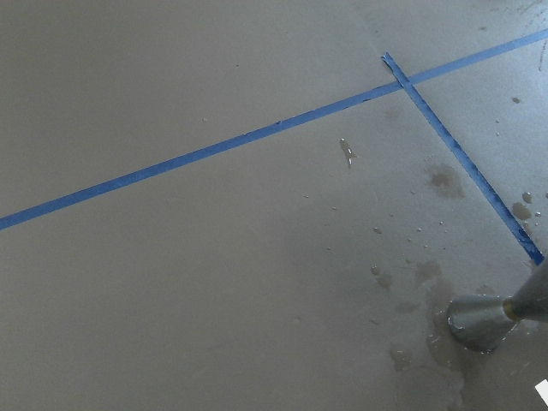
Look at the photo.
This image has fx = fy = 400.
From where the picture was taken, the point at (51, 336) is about 27.4 centimetres away.
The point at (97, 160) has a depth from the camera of 33.5 centimetres.
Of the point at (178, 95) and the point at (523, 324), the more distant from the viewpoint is the point at (178, 95).
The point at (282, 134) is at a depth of 35.5 centimetres.
